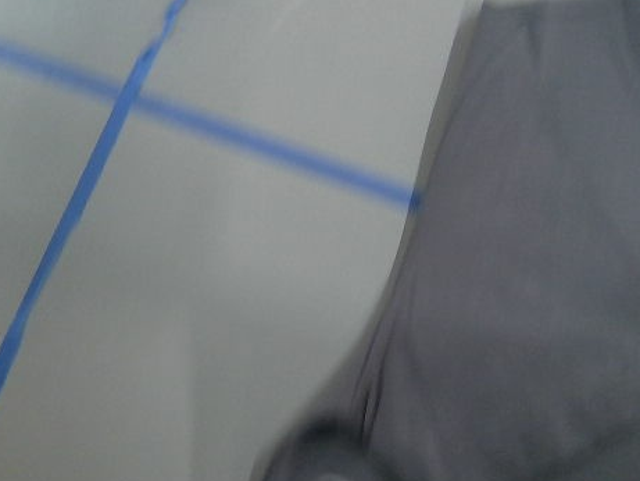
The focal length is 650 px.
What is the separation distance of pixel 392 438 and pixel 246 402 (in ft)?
0.251

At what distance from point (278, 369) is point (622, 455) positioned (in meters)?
0.183

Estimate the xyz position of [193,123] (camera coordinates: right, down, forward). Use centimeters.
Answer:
(-7.3, -6.7, 36.9)

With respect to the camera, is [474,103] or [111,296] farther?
[474,103]

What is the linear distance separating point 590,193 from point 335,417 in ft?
0.641

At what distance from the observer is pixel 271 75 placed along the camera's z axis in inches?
15.10

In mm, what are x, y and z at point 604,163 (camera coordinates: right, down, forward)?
(165, -45, 390)

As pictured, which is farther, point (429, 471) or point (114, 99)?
point (114, 99)

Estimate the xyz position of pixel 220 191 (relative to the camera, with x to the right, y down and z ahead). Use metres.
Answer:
(-0.056, -0.028, 0.359)

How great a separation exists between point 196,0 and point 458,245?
21.4 cm

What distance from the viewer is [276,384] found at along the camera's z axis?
0.332 meters

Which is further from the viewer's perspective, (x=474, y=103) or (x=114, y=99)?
(x=474, y=103)

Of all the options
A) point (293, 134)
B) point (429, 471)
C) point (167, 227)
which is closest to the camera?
point (429, 471)

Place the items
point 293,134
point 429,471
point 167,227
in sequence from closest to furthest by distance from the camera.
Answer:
point 429,471
point 167,227
point 293,134

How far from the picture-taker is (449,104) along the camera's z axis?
39.1cm

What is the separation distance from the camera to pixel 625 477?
1.111 feet

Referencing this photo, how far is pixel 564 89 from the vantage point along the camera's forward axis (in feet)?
1.316

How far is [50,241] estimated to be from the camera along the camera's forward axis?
1.114 ft

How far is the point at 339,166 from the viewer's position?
1.219ft

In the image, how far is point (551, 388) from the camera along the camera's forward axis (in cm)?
34.8

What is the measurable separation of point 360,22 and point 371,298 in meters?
0.171

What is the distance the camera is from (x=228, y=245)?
35.1 cm

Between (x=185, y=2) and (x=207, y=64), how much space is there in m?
0.045
